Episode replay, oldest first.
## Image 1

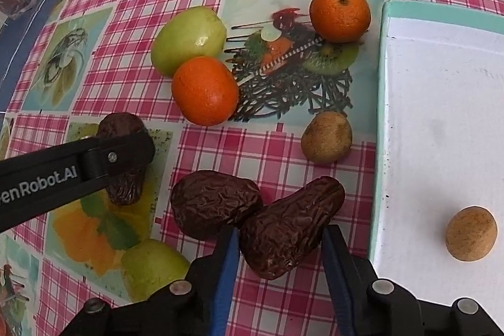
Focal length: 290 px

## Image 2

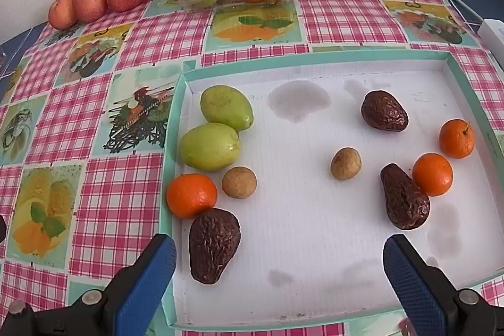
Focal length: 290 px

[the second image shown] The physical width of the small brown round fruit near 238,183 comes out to 3 centimetres.
